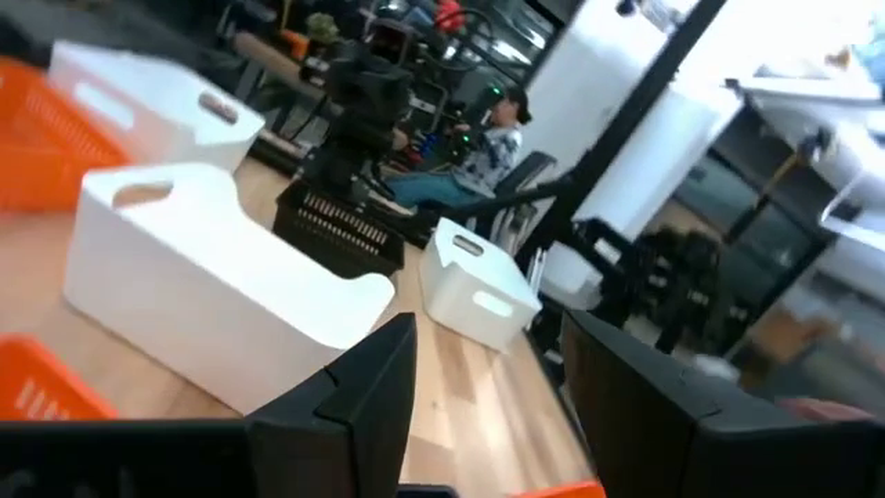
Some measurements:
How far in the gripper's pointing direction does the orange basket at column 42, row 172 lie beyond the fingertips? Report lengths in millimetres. 215 millimetres
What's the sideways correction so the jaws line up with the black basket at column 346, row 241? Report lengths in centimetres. 13.1 centimetres left
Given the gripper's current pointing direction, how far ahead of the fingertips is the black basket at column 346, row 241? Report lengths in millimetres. 409 millimetres
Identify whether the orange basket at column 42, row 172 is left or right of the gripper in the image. left
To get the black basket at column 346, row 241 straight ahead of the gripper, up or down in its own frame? down
